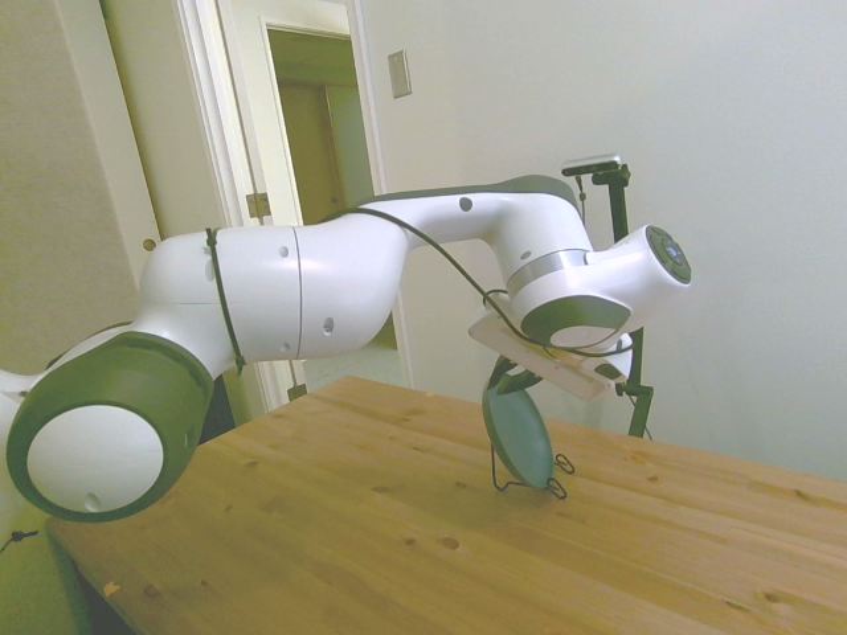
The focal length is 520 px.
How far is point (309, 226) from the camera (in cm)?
40.7
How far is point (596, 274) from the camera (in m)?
0.478
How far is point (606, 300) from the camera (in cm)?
48.1
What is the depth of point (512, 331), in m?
0.644
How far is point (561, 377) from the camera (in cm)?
67.3
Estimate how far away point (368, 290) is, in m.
0.392
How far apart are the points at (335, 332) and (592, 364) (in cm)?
34.2
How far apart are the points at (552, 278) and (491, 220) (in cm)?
9.2
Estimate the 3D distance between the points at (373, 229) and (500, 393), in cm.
41.2
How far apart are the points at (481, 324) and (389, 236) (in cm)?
25.5
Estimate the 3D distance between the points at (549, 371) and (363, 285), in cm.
36.2
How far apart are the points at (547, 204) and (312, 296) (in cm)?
26.1
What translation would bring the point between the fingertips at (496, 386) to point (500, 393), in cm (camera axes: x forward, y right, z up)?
-1.1, 0.4, -0.8
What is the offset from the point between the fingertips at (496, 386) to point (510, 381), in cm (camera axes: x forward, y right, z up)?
-2.3, 1.6, 1.1
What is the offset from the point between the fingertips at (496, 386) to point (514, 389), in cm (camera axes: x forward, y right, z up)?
-3.0, 2.0, 0.0
